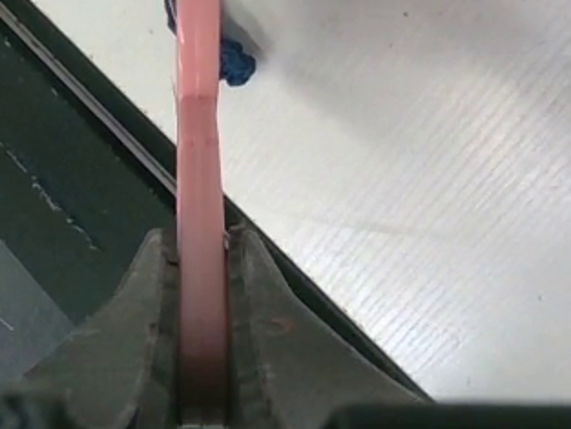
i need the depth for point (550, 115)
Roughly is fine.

30 cm

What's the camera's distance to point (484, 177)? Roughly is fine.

33 cm

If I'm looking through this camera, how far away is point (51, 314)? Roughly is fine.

52 cm

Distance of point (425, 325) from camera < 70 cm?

yes

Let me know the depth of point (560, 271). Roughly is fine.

32 cm

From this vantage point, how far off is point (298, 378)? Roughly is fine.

8 cm

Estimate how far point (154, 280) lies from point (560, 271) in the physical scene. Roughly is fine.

25 cm

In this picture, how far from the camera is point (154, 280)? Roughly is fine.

11 cm

